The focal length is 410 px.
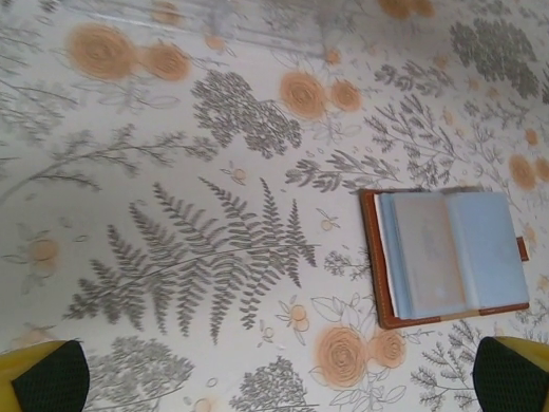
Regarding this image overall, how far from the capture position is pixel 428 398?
296 mm

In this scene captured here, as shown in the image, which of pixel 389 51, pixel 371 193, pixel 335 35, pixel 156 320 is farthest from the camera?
pixel 389 51

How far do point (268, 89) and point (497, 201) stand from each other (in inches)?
8.76

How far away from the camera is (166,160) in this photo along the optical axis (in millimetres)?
258

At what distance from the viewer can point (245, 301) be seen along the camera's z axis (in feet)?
0.839

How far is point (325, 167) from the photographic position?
1.026 feet

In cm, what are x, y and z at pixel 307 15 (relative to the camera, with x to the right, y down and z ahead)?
(2.8, -16.1, 34.7)

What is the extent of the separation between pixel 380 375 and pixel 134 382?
0.539 ft

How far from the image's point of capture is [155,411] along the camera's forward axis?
0.217 m

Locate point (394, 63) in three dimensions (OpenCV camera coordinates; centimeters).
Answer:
(11.2, -13.2, 38.3)

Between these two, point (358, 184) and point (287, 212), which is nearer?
point (287, 212)

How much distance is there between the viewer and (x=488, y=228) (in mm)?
347

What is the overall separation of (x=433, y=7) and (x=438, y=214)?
24.4 cm

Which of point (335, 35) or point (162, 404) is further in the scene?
point (335, 35)

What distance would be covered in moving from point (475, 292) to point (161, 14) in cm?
31.6

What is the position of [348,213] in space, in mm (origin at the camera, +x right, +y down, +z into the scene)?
(56, 6, 311)

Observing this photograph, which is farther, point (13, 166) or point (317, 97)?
point (317, 97)

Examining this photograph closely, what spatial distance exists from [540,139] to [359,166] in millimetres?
267

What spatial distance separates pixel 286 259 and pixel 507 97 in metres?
0.342

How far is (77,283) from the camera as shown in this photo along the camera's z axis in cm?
21.8

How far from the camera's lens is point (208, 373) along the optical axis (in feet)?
0.769

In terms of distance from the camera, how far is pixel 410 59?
1.295 ft

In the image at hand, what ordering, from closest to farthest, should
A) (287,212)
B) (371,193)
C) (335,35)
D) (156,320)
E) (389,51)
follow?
(156,320)
(287,212)
(371,193)
(335,35)
(389,51)
